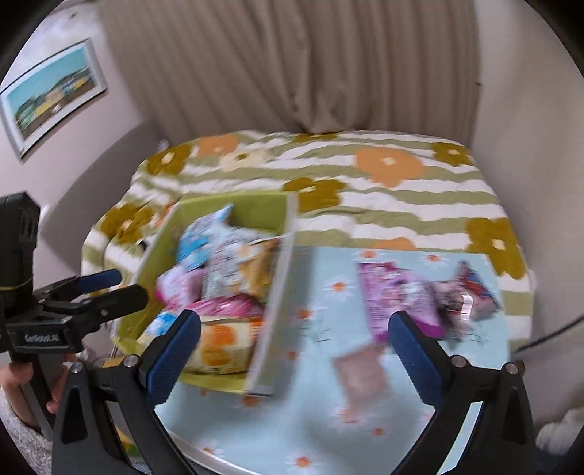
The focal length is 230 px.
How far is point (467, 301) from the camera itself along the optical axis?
233 millimetres

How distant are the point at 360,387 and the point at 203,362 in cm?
19.7

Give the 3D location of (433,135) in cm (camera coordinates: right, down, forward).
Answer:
(83.7, -67.5, 102.0)

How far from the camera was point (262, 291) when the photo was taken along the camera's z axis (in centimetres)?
29.3

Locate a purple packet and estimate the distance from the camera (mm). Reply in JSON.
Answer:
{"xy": [394, 295], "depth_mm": 261}

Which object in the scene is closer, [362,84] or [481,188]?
[481,188]

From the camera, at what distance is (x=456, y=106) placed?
2.755 ft

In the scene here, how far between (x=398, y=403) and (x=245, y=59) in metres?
1.462

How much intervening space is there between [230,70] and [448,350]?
1463 millimetres

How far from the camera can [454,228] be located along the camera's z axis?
0.575m

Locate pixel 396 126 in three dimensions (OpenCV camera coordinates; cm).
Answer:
(60.3, -70.6, 106.9)

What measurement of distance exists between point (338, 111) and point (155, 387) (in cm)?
129.0

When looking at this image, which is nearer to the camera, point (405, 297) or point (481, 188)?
point (405, 297)

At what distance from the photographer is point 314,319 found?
0.336m

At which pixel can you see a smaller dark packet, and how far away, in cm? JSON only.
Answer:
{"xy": [471, 291], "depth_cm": 23.7}

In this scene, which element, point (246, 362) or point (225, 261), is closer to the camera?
point (246, 362)

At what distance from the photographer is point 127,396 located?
46 mm

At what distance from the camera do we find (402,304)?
0.801 feet

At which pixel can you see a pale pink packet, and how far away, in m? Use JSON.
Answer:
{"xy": [361, 376], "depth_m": 0.244}

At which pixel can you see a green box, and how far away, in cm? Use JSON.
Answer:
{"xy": [161, 237], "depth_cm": 37.2}

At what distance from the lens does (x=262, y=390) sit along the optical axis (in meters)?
0.233

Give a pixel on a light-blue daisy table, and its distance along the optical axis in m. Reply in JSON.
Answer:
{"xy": [310, 420], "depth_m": 0.240}
